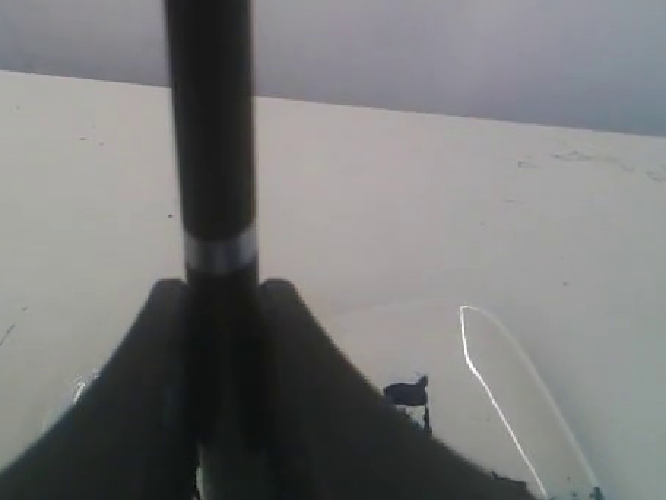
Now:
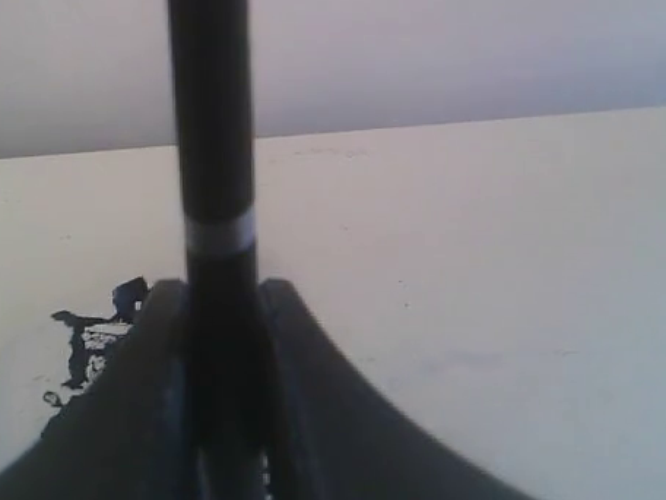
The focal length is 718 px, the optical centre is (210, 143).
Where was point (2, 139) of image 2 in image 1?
[95, 47]
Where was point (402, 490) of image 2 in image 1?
on the gripper
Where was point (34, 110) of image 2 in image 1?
[148, 13]
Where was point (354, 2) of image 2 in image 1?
out of view
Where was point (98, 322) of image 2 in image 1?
hidden
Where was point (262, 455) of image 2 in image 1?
on the gripper
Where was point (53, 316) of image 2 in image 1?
hidden
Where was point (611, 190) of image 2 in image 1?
out of view
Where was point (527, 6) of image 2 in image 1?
out of view
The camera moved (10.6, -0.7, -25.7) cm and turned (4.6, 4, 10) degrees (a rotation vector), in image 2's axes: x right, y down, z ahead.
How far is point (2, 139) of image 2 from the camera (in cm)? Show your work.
Match in image 1: (95, 47)
Lens distortion: small
With the camera's turn undone = (95, 47) rotated by (-4.6, -4, -10) degrees = (34, 130)
Shift in x = 34 - 2 = 32 px
Pixels from centre = 34 - 210 = -176 px
Depth = (focal length · move right - pixels from centre · move ahead) / shift = (718 · 10.6 - (-176) · (-25.7)) / 32 = (7610.8 - 4523.2) / 32 = 3087.6 / 32 = 96.5 cm
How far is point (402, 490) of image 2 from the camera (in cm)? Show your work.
Match in image 1: it moves with the camera, so can't triangulate
Depth ≈ 6.3 cm
